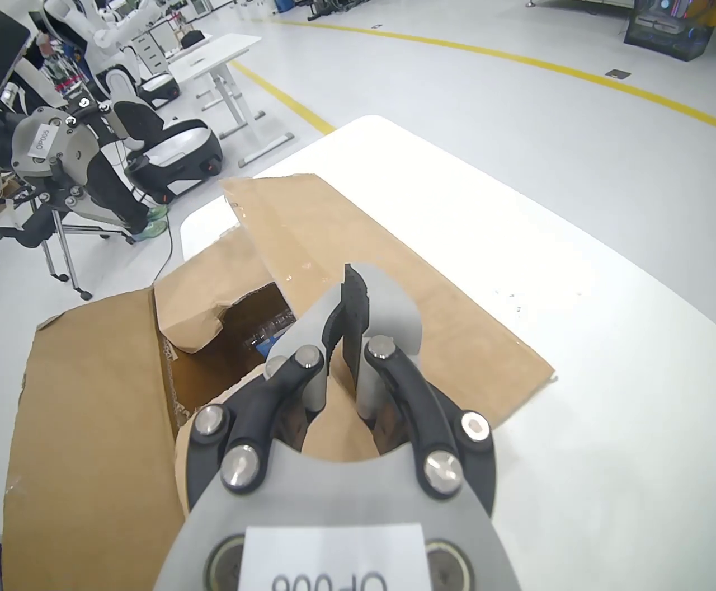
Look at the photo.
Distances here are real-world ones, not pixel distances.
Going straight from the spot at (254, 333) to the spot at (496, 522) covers 32.8 centimetres.
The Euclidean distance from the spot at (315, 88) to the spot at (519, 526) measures 306.1 centimetres.
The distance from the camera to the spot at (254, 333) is 35.2 centimetres.
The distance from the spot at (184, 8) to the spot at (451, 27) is 534.6 centimetres.
